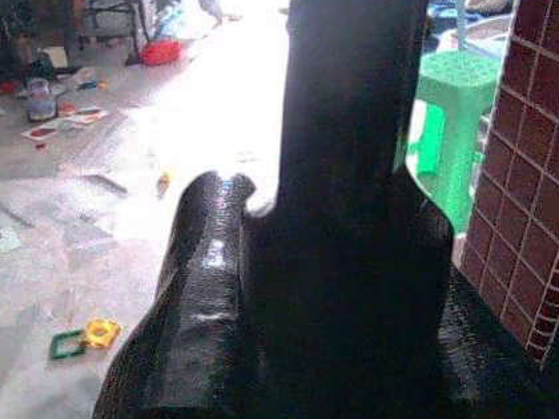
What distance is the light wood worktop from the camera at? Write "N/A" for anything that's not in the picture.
N/A
